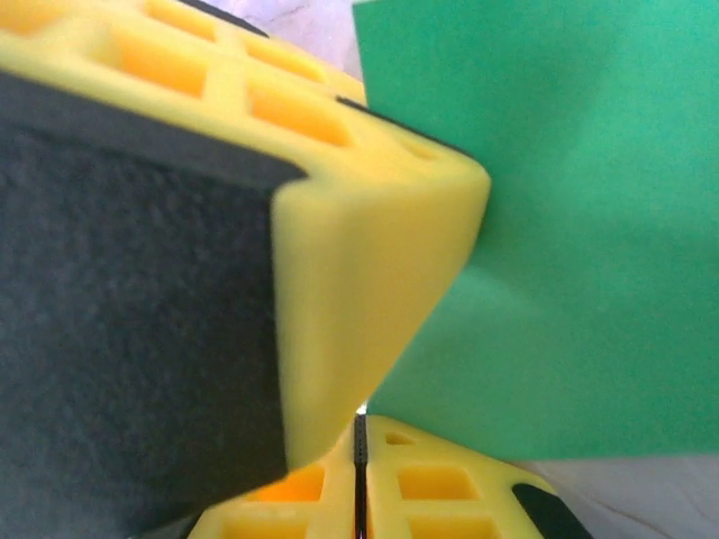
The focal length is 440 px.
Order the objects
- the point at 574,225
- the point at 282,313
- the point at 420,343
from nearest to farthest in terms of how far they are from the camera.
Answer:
the point at 282,313 → the point at 574,225 → the point at 420,343

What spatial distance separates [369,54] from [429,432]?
61 millimetres

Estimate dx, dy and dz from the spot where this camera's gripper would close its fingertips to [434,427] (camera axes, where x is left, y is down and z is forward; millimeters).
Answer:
(-12, -8, -16)

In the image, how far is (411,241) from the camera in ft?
0.133

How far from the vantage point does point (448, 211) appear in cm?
4.6

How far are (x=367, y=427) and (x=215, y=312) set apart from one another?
0.058 metres

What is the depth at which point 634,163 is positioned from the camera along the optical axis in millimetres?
47

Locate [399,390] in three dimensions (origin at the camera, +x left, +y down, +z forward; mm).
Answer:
(-8, 21, 79)

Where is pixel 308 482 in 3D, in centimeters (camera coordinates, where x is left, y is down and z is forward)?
(0.7, 3.3, 6.9)

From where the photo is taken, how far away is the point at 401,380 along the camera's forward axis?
0.078m

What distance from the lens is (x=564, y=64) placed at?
0.155 feet

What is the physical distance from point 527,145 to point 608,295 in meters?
0.021

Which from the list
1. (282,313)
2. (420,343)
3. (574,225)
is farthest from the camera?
(420,343)

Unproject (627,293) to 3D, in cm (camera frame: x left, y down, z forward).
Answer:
(-3.2, 0.3, 5.1)

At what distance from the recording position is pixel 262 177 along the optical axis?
0.090 feet

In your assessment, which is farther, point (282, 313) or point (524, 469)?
point (524, 469)

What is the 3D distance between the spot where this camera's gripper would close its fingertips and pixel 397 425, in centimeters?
1.4

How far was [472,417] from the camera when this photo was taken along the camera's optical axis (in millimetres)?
71

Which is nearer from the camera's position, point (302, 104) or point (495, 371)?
point (302, 104)

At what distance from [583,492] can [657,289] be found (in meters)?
0.033

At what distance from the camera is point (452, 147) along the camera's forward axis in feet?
0.179

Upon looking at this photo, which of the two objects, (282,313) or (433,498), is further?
(433,498)

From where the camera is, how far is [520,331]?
0.062 metres

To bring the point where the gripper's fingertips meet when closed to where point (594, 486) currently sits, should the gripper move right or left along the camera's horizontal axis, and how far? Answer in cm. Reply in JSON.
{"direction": "right", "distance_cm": 3.2}
